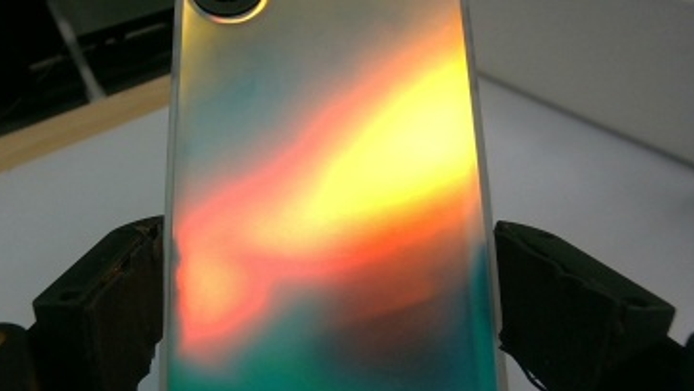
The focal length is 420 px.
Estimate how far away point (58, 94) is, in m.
1.66
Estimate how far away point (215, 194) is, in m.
0.08
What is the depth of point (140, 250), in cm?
7.9
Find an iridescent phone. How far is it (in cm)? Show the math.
Position in the image: (324, 238)
Edges: (165, 230), (491, 230)
Size in the image = 491 − 165 = 326 px
Real size ≈ 6.4 cm
Depth = focal length × real size / size in the image = 420 × 6.4 / 326 = 8.2 cm
